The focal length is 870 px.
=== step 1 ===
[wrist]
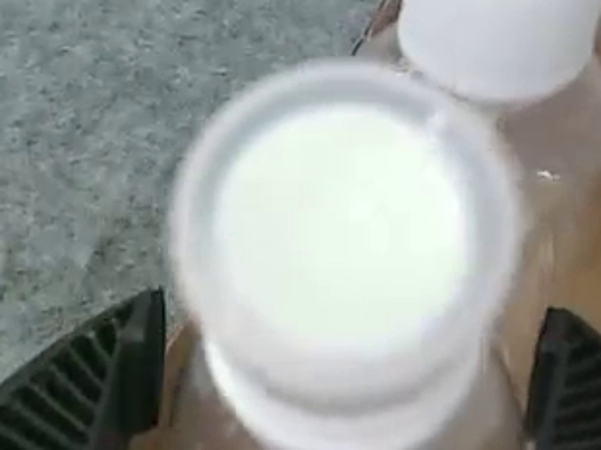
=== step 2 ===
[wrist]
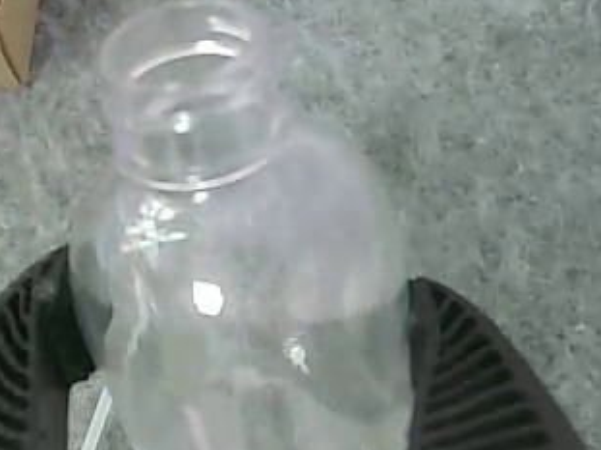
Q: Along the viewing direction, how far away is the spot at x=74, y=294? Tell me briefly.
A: The spot at x=74, y=294 sits about 134 mm away.
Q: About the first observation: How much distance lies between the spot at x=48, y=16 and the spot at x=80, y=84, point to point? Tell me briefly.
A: They're about 31 mm apart.
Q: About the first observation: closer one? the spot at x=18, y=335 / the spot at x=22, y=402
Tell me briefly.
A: The spot at x=22, y=402 is the nearer one.
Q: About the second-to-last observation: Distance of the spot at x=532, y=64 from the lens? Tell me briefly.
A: Close to 104 mm.
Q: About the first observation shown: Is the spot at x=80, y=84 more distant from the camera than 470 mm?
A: No.
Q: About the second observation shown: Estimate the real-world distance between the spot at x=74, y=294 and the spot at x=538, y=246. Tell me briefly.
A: Somewhere around 150 mm.
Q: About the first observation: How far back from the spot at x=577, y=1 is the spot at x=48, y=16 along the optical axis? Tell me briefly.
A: The spot at x=48, y=16 sits 166 mm further back.
